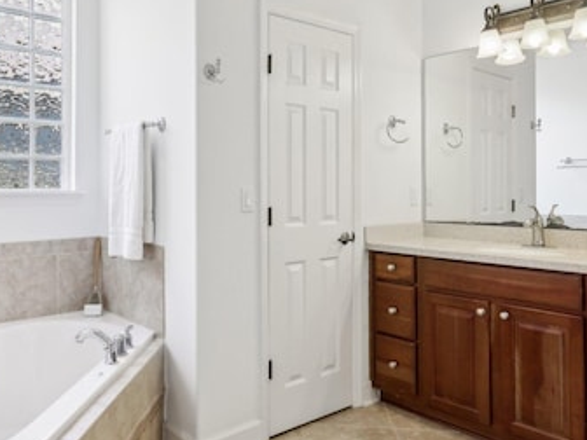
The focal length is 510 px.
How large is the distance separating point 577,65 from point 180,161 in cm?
206

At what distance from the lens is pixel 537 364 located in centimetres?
236

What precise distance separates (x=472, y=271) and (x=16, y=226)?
233cm

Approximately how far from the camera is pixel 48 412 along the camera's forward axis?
5.07 feet

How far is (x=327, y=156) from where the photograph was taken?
2.71 metres

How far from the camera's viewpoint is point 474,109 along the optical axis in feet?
10.1

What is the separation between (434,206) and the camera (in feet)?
10.7

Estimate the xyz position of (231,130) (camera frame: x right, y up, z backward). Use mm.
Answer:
(-287, 410, -2255)

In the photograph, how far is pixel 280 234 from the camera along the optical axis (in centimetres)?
250

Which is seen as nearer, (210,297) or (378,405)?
(210,297)

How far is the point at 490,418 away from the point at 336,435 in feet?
2.30

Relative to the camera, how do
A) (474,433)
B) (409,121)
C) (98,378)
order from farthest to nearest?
(409,121) > (474,433) > (98,378)

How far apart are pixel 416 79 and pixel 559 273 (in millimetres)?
1486

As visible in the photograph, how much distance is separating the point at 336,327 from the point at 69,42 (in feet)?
7.25

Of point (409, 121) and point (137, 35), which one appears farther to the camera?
point (409, 121)

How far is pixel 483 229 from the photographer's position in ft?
10.2

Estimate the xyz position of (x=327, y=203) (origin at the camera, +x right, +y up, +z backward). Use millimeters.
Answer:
(165, 95, -2724)

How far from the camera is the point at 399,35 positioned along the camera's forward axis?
310 centimetres

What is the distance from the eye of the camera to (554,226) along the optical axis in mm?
2838

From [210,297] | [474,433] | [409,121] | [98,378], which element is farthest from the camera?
[409,121]

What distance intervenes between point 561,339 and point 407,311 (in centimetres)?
72

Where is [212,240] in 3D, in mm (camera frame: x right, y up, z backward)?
(-364, -84, -2216)

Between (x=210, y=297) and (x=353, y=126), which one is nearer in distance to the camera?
(x=210, y=297)
